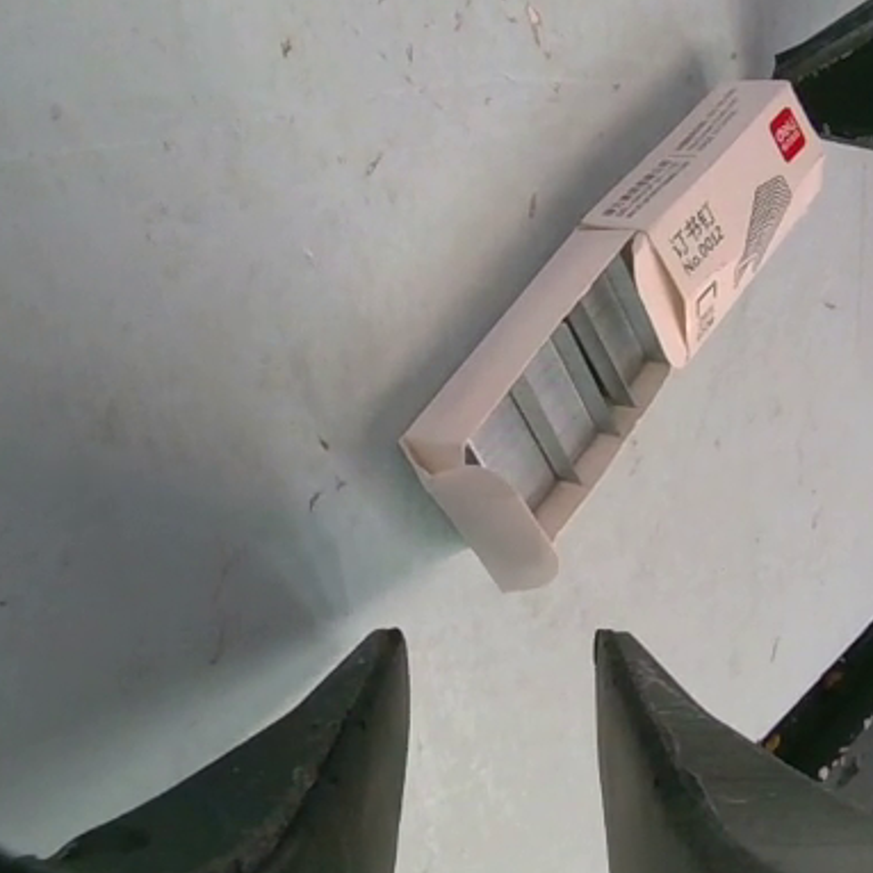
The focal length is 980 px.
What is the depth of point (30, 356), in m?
0.11
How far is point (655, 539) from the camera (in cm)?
21.7
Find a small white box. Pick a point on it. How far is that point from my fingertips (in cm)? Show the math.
Where the fingertips would meet: at (498, 649), depth ≈ 14.9 cm
Small white box: at (634, 290), depth ≈ 16.7 cm
Ahead = object depth − fingertip depth = 16.7 − 14.9 = 1.8 cm
Right of the fingertips ≈ 2.3 cm
Down from the fingertips ≈ -5.9 cm
Straight-line distance = √(ahead² + right² + down²) = √(1.8² + 2.3² + (-5.9)²) = 6.6 cm
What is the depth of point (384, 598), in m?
0.16
